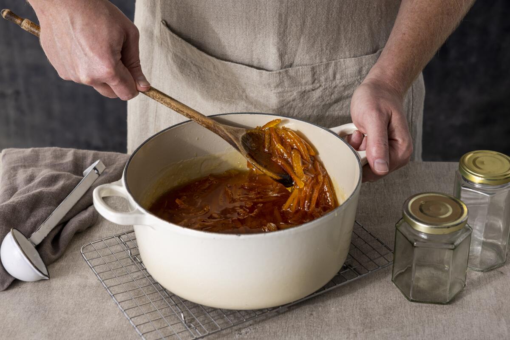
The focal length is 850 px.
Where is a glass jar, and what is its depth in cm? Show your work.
Location: (432, 248)
Edges: (426, 301), (437, 193)
Span in pixels = √((437 - 426)² + (301 - 193)²) = 109 px
Real span ≈ 11.1 cm
Depth = focal length × real span / span in pixels = 850 × 11.1 / 109 = 86.6 cm
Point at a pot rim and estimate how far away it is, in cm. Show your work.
Location: (256, 234)
Edges: (124, 183), (360, 181)
Span in pixels = √((360 - 124)² + (183 - 181)²) = 236 px
Real span ≈ 22.2 cm
Depth = focal length × real span / span in pixels = 850 × 22.2 / 236 = 80.0 cm
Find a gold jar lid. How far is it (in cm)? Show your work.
Location: (435, 213)
Edges: (403, 209), (467, 216)
Span in pixels = √((467 - 403)² + (216 - 209)²) = 64 px
Real span ≈ 6.4 cm
Depth = focal length × real span / span in pixels = 850 × 6.4 / 64 = 85.0 cm
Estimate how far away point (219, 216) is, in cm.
92.7
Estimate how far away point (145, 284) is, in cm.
91.3
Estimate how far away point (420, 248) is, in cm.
85.9
